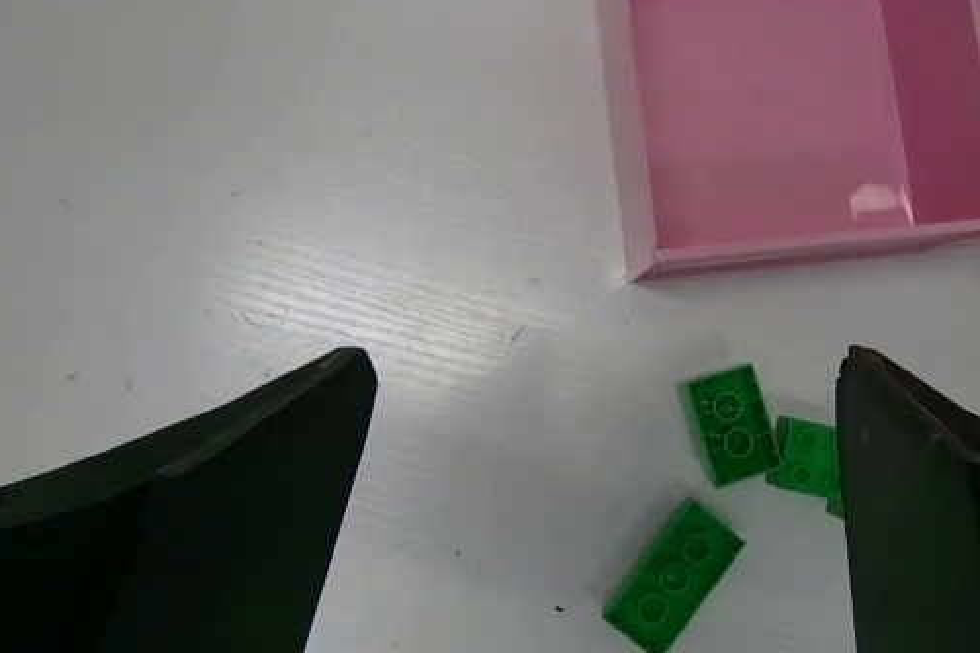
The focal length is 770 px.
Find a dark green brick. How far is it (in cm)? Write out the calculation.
Pixel: (675, 577)
Edges: (629, 638), (717, 518)
Span in pixels = sqrt((717 - 629)^2 + (638 - 518)^2) = 149 px
Physical span ≈ 6.3 cm
Depth = focal length * physical span / span in pixels = 770 * 6.3 / 149 = 32.6 cm
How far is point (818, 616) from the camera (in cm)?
34.7
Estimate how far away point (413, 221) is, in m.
0.347
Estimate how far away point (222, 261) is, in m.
0.335
